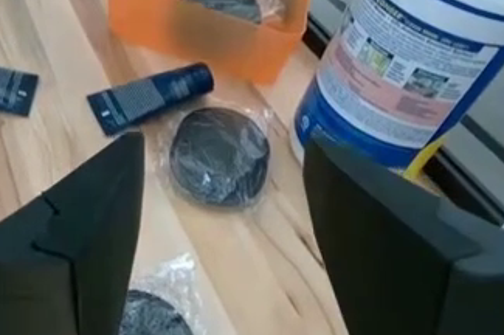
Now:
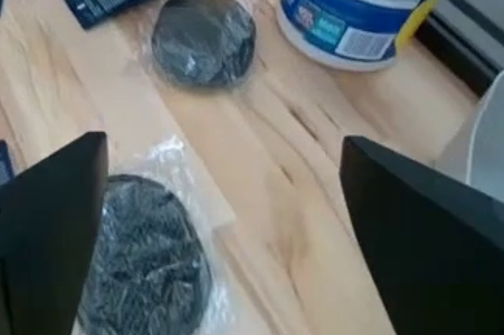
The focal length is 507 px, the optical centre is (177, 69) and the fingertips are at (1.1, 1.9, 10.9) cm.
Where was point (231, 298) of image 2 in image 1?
out of view
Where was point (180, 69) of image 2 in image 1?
[195, 185]
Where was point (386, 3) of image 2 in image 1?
[396, 142]
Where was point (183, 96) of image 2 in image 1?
[197, 213]
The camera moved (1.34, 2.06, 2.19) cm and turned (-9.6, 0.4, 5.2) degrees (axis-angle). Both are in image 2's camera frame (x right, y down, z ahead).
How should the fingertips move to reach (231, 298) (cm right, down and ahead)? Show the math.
Same point in image 1: out of view, so can't triangulate
Depth ≈ 26.7 cm
Right of the camera ≈ 2.9 cm
Down from the camera ≈ 12.2 cm
From the fingertips = (right, down, depth) - fingertips = (2.9, 12.2, 26.7) - (1.1, 1.9, 10.9) = (1.8, 10.3, 15.8) cm
Would closing now pinch that exact spot? no
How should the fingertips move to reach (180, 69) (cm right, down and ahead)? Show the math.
Same point in image 1: (195, 185)
Lens distortion: small
Corrected for the turn = (195, 185) rotated by (9.6, -0.4, -5.2) degrees = (197, 96)
Disparity in y = 96 - 69 = 27 px
Pixels from centre = 96 - 69 = 27 px
Depth = (focal length · move down - pixels from centre · move ahead) / disparity = (507 · 2.06 - 27 · 2.19) / 27 = (1044.42 - 59.13) / 27 = 985.29 / 27 = 36.5 cm
Right of the camera = (x - centre x) · depth / focal length = (180 - 177) · 36.5 / 507 = 0.2 cm
Down from the camera = (y - centre y) · depth / focal length = (69 - 69) · 36.5 / 507 = 0.0 cm
From the fingertips = (right, down, depth) - fingertips = (0.2, 0.0, 36.5) - (1.1, 1.9, 10.9) = (-0.9, -1.9, 25.6) cm
Would closing now pinch that exact spot? no
